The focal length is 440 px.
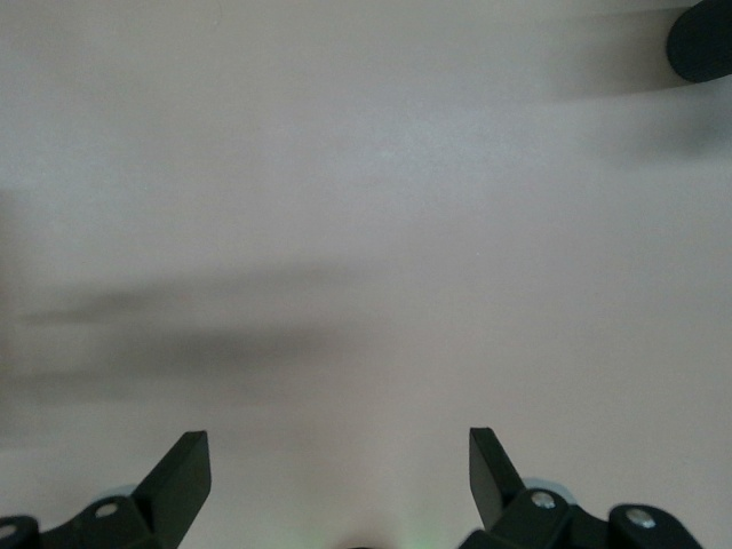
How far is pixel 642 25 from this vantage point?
560mm

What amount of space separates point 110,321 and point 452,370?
0.491 meters

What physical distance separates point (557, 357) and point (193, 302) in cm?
52.4

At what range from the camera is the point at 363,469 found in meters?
0.665

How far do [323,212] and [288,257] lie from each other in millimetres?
79

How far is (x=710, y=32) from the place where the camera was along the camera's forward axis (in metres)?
0.490

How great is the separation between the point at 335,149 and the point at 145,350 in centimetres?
39.0

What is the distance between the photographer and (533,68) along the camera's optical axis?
56.8 centimetres

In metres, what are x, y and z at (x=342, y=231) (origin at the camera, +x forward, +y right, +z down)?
(0.603, -0.036, -0.061)

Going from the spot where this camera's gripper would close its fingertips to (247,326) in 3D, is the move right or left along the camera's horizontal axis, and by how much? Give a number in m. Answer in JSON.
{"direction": "left", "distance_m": 0.160}

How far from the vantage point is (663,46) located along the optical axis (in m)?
0.565

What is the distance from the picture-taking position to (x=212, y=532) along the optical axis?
680mm

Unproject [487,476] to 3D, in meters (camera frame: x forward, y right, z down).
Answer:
(0.126, 0.034, 0.057)

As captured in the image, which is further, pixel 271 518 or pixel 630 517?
pixel 271 518

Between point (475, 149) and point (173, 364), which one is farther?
point (173, 364)

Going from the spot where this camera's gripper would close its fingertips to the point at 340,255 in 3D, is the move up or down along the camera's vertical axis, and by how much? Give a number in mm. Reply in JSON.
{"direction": "up", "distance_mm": 88}

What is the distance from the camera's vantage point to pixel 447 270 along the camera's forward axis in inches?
24.16

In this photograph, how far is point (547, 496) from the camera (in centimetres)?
10.3

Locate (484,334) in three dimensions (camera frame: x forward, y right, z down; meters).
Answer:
(0.630, 0.164, 0.083)

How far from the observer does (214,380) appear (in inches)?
25.09

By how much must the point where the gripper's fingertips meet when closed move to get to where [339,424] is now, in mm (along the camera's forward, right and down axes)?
(488, -33, 159)

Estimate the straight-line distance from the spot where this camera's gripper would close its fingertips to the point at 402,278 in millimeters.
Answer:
458

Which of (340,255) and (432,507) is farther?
(432,507)

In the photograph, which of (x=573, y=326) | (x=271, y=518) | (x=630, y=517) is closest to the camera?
(x=630, y=517)

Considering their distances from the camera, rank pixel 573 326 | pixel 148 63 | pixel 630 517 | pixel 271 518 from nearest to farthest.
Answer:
pixel 630 517 < pixel 148 63 < pixel 573 326 < pixel 271 518

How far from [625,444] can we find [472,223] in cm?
41.2

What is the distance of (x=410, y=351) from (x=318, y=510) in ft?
0.951
